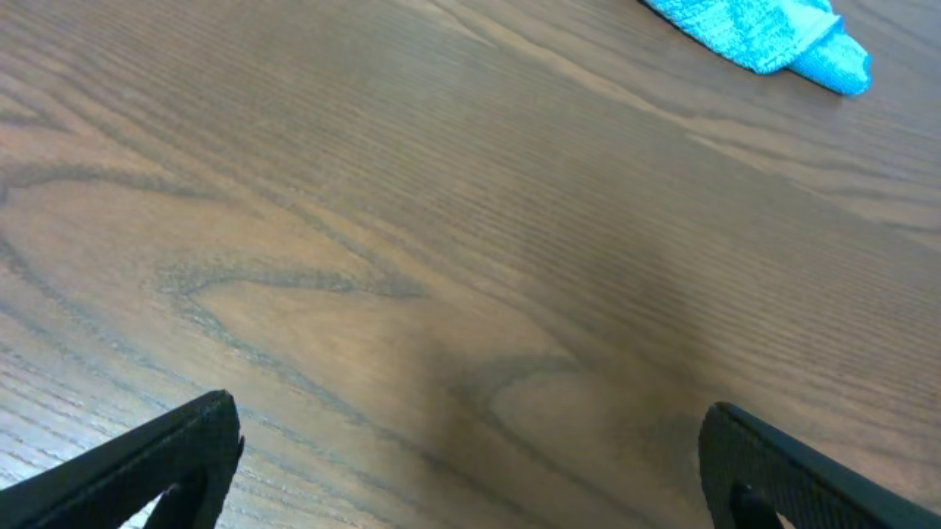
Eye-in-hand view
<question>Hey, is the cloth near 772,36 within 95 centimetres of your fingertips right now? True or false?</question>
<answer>true</answer>
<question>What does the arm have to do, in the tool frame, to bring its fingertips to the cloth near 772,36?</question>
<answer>22.1 centimetres to the right, 7.9 centimetres up, 31.2 centimetres forward</answer>
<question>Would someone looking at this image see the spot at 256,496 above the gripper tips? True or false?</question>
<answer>false</answer>
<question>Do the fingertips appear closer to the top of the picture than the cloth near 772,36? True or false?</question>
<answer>false</answer>
